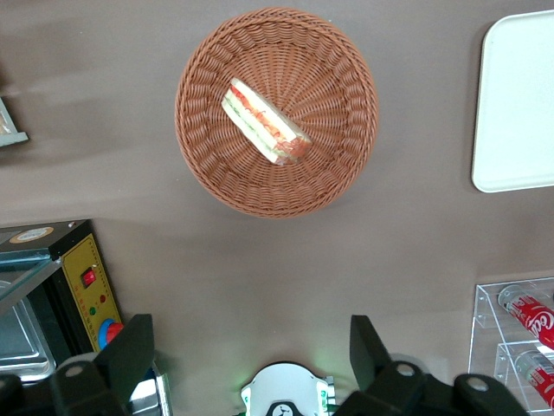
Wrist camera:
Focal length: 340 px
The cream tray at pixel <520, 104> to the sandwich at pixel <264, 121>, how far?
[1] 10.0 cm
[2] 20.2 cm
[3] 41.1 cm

[3]

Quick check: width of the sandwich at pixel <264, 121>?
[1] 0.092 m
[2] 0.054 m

[2]

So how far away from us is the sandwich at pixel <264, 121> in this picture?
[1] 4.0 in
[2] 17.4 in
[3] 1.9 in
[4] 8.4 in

[2]

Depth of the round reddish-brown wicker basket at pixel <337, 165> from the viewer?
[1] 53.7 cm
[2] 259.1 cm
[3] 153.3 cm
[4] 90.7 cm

[1]

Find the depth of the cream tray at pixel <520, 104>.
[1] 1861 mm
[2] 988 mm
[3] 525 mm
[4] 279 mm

[3]

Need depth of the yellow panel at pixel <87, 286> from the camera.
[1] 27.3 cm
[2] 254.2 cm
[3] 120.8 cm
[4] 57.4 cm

[4]

